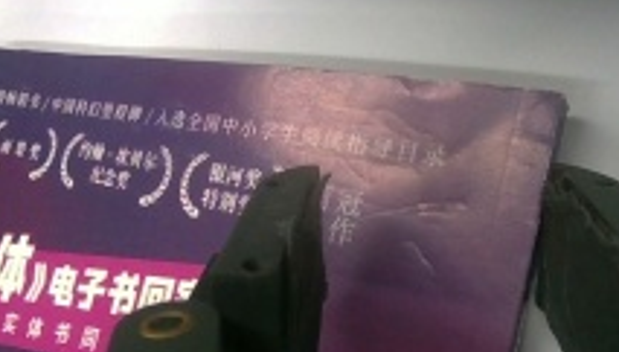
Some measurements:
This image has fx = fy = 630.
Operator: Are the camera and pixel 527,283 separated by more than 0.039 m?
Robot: yes
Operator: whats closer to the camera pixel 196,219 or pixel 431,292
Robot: pixel 431,292
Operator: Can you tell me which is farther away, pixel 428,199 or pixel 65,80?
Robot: pixel 65,80
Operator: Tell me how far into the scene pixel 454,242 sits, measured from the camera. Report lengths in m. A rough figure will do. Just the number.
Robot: 0.11
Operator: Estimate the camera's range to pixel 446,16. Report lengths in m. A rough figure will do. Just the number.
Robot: 0.13
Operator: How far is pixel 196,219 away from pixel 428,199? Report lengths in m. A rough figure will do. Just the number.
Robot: 0.05
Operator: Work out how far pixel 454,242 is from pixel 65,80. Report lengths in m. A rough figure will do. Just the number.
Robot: 0.11
